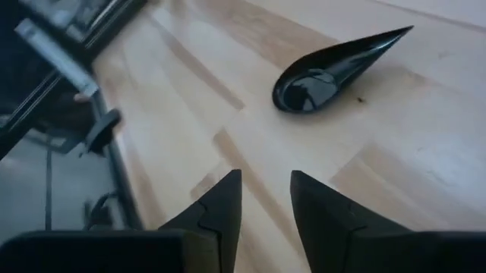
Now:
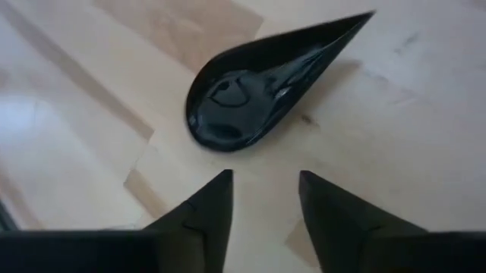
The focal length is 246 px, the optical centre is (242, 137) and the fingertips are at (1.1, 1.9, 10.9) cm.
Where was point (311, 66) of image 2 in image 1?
[361, 63]
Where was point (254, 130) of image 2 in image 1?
[320, 100]
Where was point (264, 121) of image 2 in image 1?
[329, 97]
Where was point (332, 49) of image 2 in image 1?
[376, 53]
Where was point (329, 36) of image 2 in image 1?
[373, 45]
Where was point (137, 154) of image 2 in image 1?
[228, 118]
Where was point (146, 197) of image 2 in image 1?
[228, 150]
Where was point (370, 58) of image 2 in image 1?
[412, 64]
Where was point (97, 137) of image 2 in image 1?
[201, 107]
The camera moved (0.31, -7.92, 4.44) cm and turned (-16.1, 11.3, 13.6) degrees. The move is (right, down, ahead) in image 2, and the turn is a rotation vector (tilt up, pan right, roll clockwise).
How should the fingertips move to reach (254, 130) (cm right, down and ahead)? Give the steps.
Match in image 1: (320, 100)
Lens distortion: small
Corrected for the turn = (320, 100) rotated by (16.1, -11.3, -13.6) degrees = (254, 14)
Disparity in y = 14 - 130 = -116 px
Pixels from centre = 14 - 137 = -123 px
Depth = (focal length * move down - pixels from centre * move ahead) / disparity = (246 * (-7.92) - (-123) * 4.44) / (-116) = (-1948.32 - (-546.12)) / (-116) = -1402.2 / (-116) = 12.1 cm
Right of the camera = (x - centre x) * depth / focal length = (254 - 242) * 12.1 / 246 = 0.6 cm
Down from the camera = (y - centre y) * depth / focal length = (130 - 137) * 12.1 / 246 = -0.3 cm
Offset = (right, down, depth) - fingertips = (0.6, -0.3, 12.1) - (1.1, 1.9, 10.9) = (-0.5, -2.2, 1.2) cm
Between the fingers? no
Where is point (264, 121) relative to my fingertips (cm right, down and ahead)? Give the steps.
Match in image 1: (329, 97)
Lens distortion: small
Corrected for the turn = (329, 97) rotated by (16.1, -11.3, -13.6) degrees = (263, 9)
Disparity in y = 9 - 121 = -112 px
Pixels from centre = 9 - 137 = -128 px
Depth = (focal length * move down - pixels from centre * move ahead) / disparity = (246 * (-7.92) - (-128) * 4.44) / (-112) = (-1948.32 - (-568.32)) / (-112) = -1380 / (-112) = 12.3 cm
Right of the camera = (x - centre x) * depth / focal length = (264 - 242) * 12.3 / 246 = 1.1 cm
Down from the camera = (y - centre y) * depth / focal length = (121 - 137) * 12.3 / 246 = -0.8 cm
Offset = (right, down, depth) - fingertips = (1.1, -0.8, 12.3) - (1.1, 1.9, 10.9) = (0.0, -2.7, 1.4) cm
Between the fingers? no
